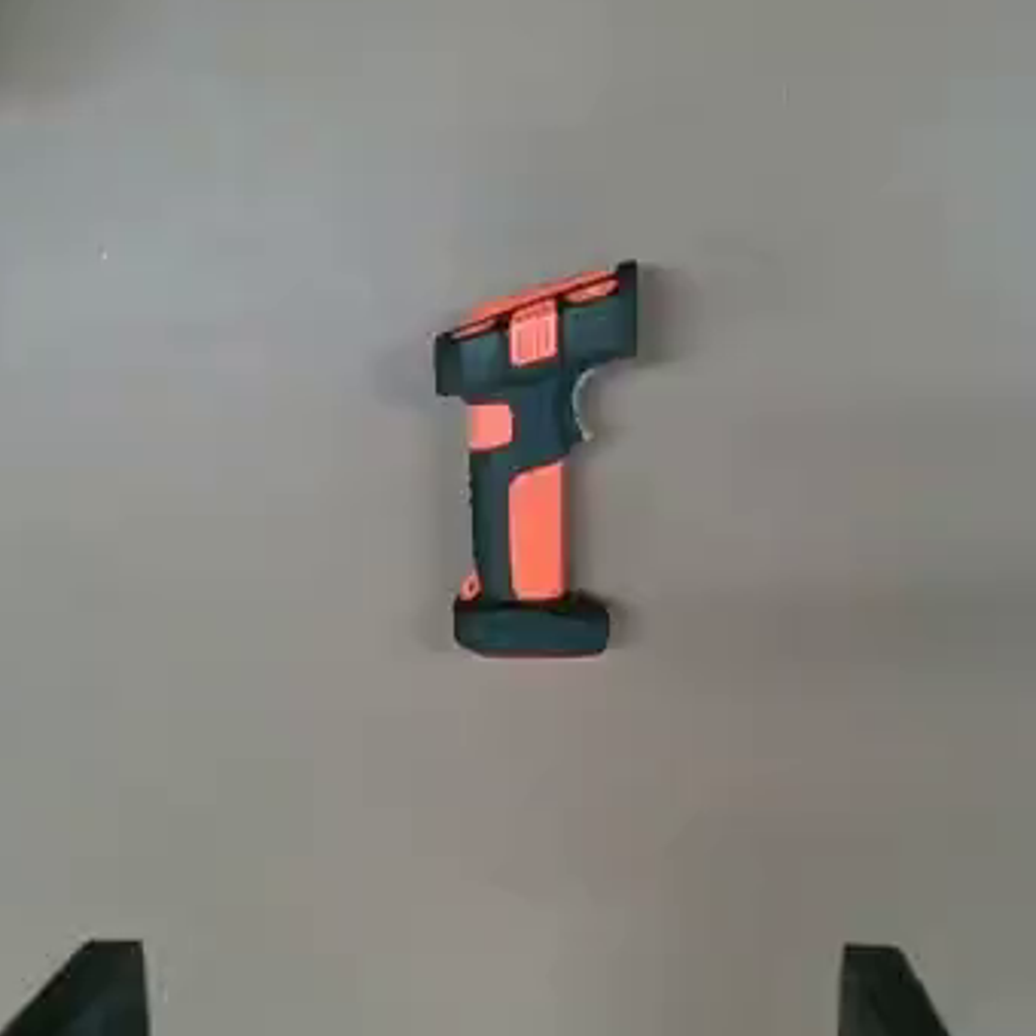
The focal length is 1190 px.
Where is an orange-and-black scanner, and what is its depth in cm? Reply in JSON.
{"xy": [519, 358], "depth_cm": 57.9}
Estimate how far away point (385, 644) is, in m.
0.63
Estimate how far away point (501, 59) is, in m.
0.57
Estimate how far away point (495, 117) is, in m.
0.57
